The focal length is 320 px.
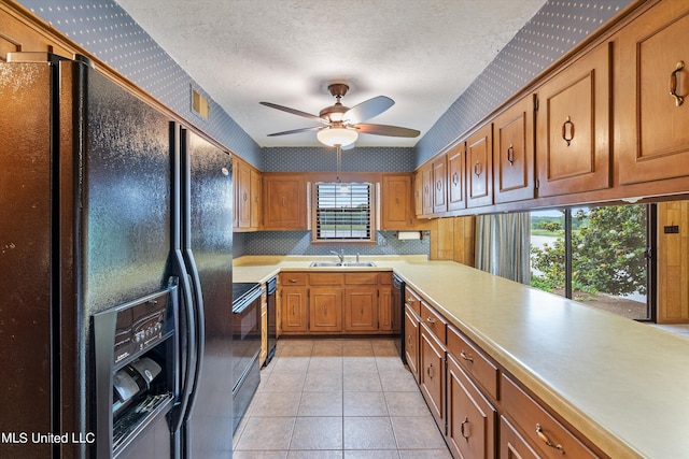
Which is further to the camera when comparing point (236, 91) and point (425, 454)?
point (236, 91)

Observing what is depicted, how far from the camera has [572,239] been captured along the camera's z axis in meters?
4.28

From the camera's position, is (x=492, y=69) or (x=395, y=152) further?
(x=395, y=152)

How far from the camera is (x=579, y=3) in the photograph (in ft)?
4.62

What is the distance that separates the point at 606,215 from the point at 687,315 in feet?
5.14

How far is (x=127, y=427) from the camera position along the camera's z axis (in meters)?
0.88

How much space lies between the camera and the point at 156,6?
1.66 m

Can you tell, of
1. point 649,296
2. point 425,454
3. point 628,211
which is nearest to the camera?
point 425,454

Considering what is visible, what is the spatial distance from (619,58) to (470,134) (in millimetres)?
1388

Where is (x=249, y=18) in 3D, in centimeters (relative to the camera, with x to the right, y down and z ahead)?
(-52, -115, 176)

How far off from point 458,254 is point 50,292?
444 cm

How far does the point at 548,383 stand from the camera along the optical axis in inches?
39.4

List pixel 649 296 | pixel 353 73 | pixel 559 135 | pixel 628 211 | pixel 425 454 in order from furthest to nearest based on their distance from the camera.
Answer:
pixel 628 211, pixel 649 296, pixel 353 73, pixel 425 454, pixel 559 135

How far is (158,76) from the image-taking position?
2.02m

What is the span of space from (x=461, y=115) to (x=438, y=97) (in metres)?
0.26

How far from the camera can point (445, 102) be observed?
118 inches

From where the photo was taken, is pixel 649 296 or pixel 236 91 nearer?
pixel 236 91

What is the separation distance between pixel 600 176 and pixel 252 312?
241 centimetres

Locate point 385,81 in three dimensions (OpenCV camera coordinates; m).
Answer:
(0.33, -1.17, 2.56)

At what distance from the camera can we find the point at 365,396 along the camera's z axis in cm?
270

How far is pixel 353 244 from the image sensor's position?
470cm

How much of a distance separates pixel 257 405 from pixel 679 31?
3086 mm

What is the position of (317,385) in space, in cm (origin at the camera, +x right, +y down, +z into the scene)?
(-25, 140, 290)
